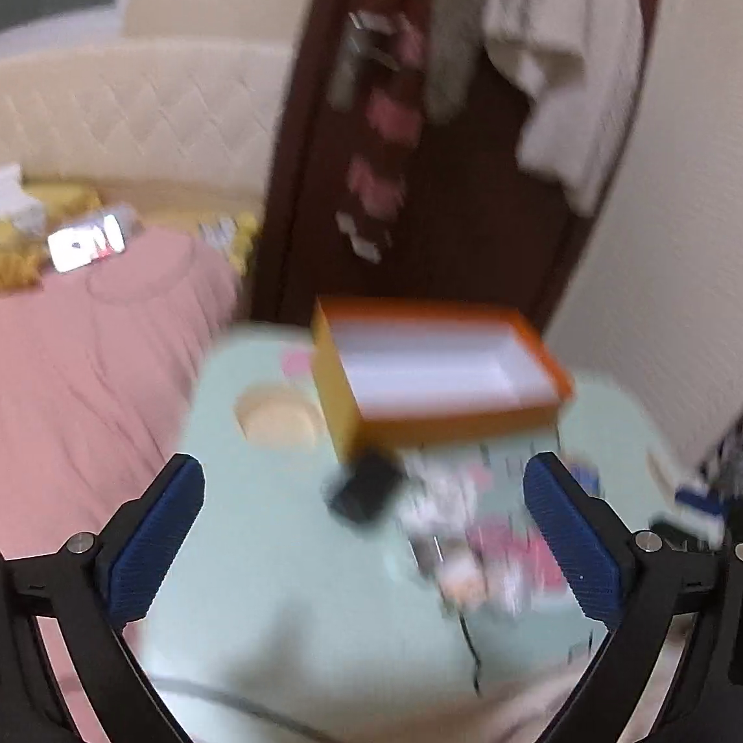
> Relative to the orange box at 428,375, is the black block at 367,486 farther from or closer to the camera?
closer
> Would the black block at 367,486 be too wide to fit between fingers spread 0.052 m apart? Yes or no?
no
